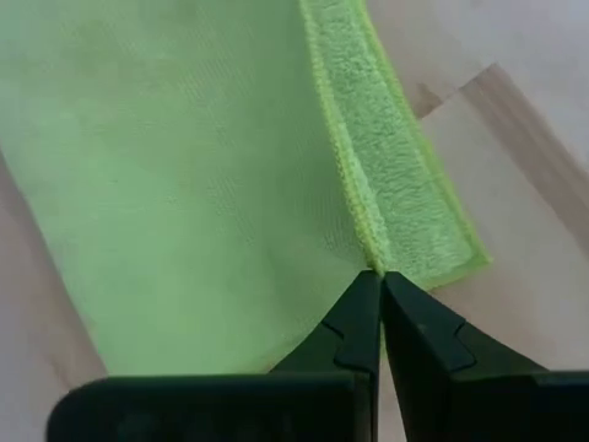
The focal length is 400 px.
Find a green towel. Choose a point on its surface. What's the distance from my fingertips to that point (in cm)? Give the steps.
Where the fingertips would meet: pixel (390, 286), depth ≈ 10.9 cm
Green towel: pixel (199, 118), depth ≈ 16.5 cm
Ahead = object depth - fingertip depth = 16.5 - 10.9 = 5.6 cm
Right of the fingertips ≈ -7.4 cm
Down from the fingertips ≈ -6.0 cm
Straight-line distance = sqrt(ahead^2 + right^2 + down^2) = sqrt(5.6^2 + (-7.4)^2 + (-6.0)^2) = 11.1 cm
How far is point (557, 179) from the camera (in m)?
0.157
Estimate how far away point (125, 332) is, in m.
0.165
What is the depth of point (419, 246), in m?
0.151
